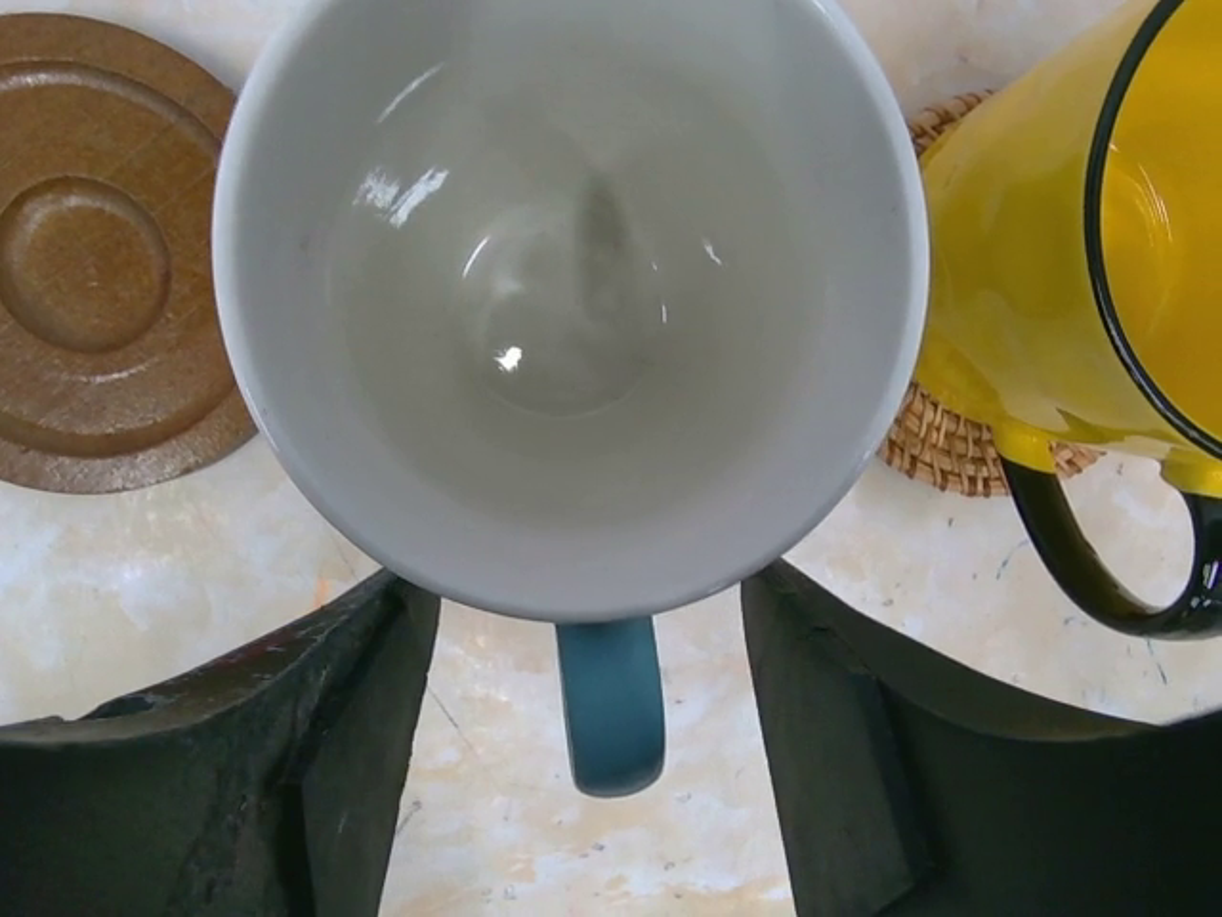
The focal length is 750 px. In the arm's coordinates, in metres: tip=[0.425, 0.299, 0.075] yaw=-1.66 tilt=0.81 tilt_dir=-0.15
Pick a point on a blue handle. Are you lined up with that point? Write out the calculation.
Blue handle: pixel (615, 698)
Spot straight below the gripper: (592, 566)
Offset right in the image ~ 0.001 m
Offset up in the image ~ -0.008 m
Image right, in the arm's axes = (cos(yaw), sin(yaw)) = (cos(-1.66), sin(-1.66)) = (-0.089, -0.996)
Image up, in the arm's axes = (-sin(yaw), cos(yaw)) = (0.996, -0.089)
Move = offset right * image right + offset up * image up = 0.001 * (-0.089, -0.996) + (-0.008) * (0.996, -0.089) = (-0.008, 0.000) m
Goal = tip + move = (0.425, 0.299) + (-0.008, 0.000) = (0.417, 0.299) m
Length of the move = sqrt((-0.008)**2 + 0.000**2) = 0.008 m
Lined up (within 0.02 m)? 0.008 < 0.02, so yes
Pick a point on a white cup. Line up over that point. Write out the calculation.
White cup: pixel (573, 287)
Spot straight below the gripper: (592, 566)
Offset right in the image ~ -0.005 m
Offset up in the image ~ 0.052 m
Image right, in the arm's axes = (cos(yaw), sin(yaw)) = (cos(-1.66), sin(-1.66)) = (-0.089, -0.996)
Image up, in the arm's axes = (-sin(yaw), cos(yaw)) = (0.996, -0.089)
Move = offset right * image right + offset up * image up = -0.005 * (-0.089, -0.996) + 0.052 * (0.996, -0.089) = (0.052, 0.000) m
Goal = tip + move = (0.425, 0.299) + (0.052, 0.000) = (0.477, 0.299) m
Length of the move = sqrt(0.052**2 + 0.000**2) = 0.052 m
Lined up to begin with (within 0.02 m)? 0.052 >= 0.02, so no
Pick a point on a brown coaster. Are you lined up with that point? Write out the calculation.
Brown coaster: pixel (105, 249)
Spot straight below the gripper: (592, 566)
Offset right in the image ~ -0.115 m
Offset up in the image ~ 0.069 m
Image right, in the arm's axes = (cos(yaw), sin(yaw)) = (cos(-1.66), sin(-1.66)) = (-0.089, -0.996)
Image up, in the arm's axes = (-sin(yaw), cos(yaw)) = (0.996, -0.089)
Move = offset right * image right + offset up * image up = -0.115 * (-0.089, -0.996) + 0.069 * (0.996, -0.089) = (0.079, 0.108) m
Goal = tip + move = (0.425, 0.299) + (0.079, 0.108) = (0.504, 0.407) m
Length of the move = sqrt(0.079**2 + 0.108**2) = 0.134 m
Lined up (within 0.02 m)? 0.134 >= 0.02, so no
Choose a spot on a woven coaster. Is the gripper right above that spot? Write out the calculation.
Woven coaster: pixel (955, 449)
Spot straight below the gripper: (592, 566)
Offset right in the image ~ 0.102 m
Offset up in the image ~ 0.021 m
Image right, in the arm's axes = (cos(yaw), sin(yaw)) = (cos(-1.66), sin(-1.66)) = (-0.089, -0.996)
Image up, in the arm's axes = (-sin(yaw), cos(yaw)) = (0.996, -0.089)
Move = offset right * image right + offset up * image up = 0.102 * (-0.089, -0.996) + 0.021 * (0.996, -0.089) = (0.012, -0.103) m
Goal = tip + move = (0.425, 0.299) + (0.012, -0.103) = (0.437, 0.196) m
Length of the move = sqrt(0.012**2 + (-0.103)**2) = 0.104 m
Lined up (within 0.02 m)? 0.104 >= 0.02, so no
